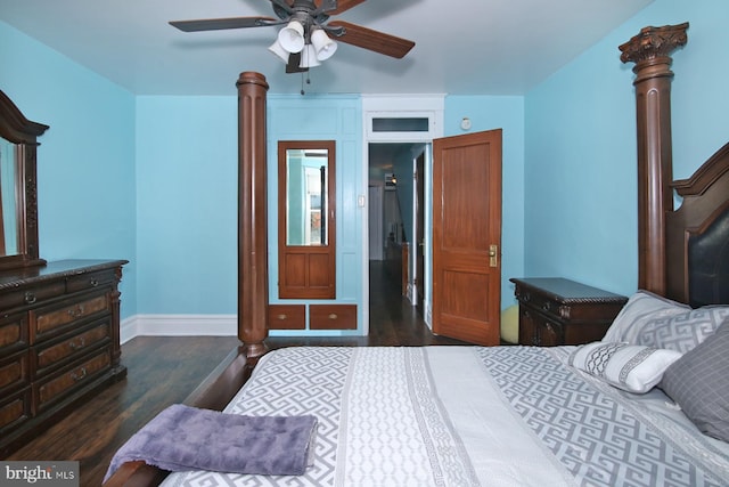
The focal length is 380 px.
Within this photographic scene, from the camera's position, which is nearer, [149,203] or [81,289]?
[81,289]

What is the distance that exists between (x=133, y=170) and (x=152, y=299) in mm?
1410

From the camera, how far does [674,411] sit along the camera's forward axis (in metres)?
1.24

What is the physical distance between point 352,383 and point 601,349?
1.03m

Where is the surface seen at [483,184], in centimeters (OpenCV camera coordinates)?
(115, -57, 362)

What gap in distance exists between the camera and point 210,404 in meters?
1.37

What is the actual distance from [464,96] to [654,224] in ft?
8.52

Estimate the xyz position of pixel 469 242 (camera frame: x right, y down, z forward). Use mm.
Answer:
(1049, -11, 3736)

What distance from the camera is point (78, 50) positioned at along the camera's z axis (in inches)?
118

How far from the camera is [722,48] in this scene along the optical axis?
5.98 feet

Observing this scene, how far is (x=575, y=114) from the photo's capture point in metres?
3.09

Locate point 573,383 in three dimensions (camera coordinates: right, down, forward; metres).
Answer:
(0.80, 0.53, 1.43)

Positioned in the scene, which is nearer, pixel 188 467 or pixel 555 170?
pixel 188 467

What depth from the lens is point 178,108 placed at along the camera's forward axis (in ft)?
13.3

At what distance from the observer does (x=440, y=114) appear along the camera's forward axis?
4070 millimetres

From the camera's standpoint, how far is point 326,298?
4.11m

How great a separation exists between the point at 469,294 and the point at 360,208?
4.78 ft

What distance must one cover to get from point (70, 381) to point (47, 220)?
4.30ft

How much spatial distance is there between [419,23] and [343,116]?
63.1 inches

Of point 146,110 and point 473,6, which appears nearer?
point 473,6

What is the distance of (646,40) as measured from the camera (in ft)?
6.28

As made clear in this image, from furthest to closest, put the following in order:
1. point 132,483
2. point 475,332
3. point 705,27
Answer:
1. point 475,332
2. point 705,27
3. point 132,483

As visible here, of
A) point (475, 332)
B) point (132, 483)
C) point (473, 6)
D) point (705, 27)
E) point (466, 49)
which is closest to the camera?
point (132, 483)
